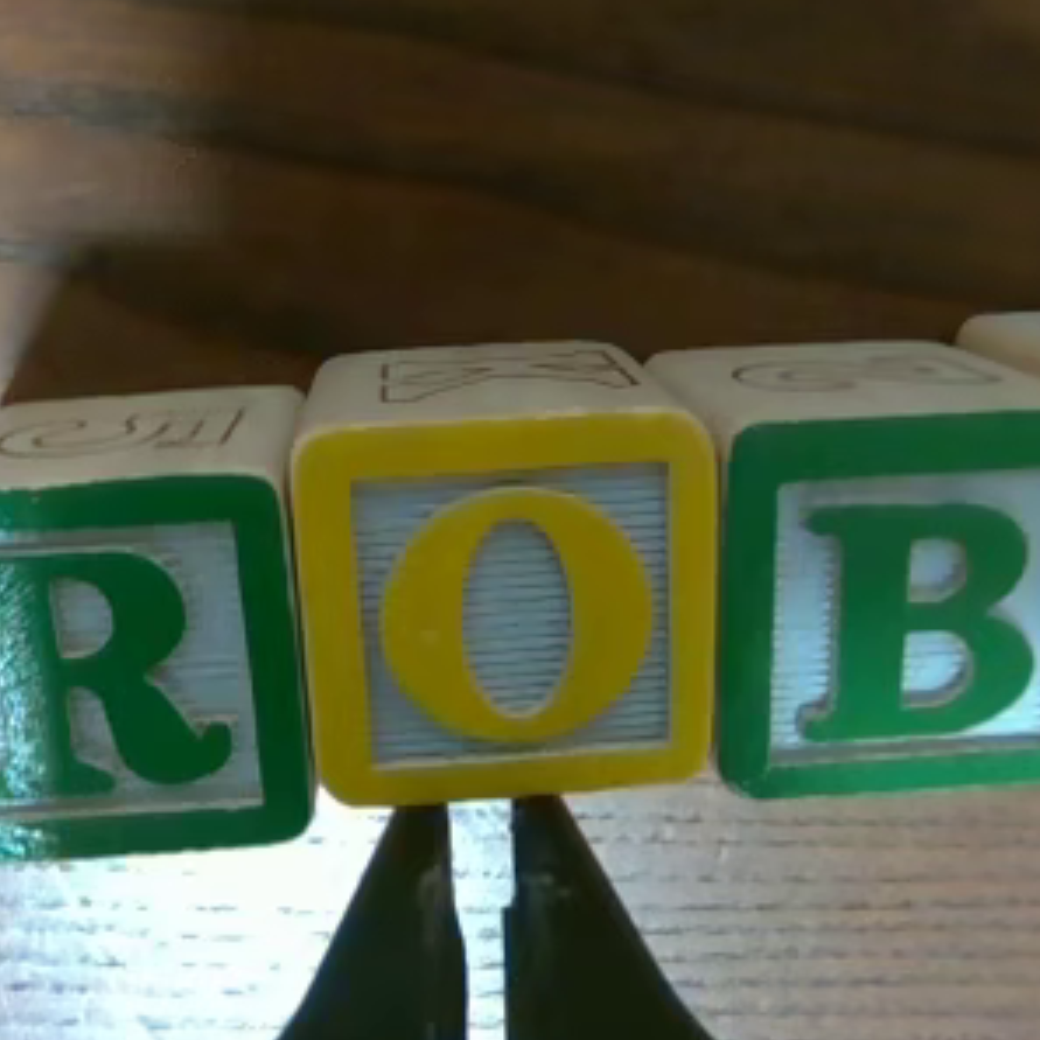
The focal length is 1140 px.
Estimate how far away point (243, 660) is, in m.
0.078
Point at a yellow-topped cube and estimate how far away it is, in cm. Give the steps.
Pixel: (505, 477)
Endpoints: (301, 584), (713, 557)
Size in the image = √((713 − 301)² + (584 − 557)²) = 413 px
True size ≈ 2.8 cm
Depth = focal length × true size ÷ size in the image = 1140 × 2.8 ÷ 413 = 7.7 cm
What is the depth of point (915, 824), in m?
0.123
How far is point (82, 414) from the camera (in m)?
0.098
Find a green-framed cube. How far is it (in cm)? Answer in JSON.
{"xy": [78, 551], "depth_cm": 7.5}
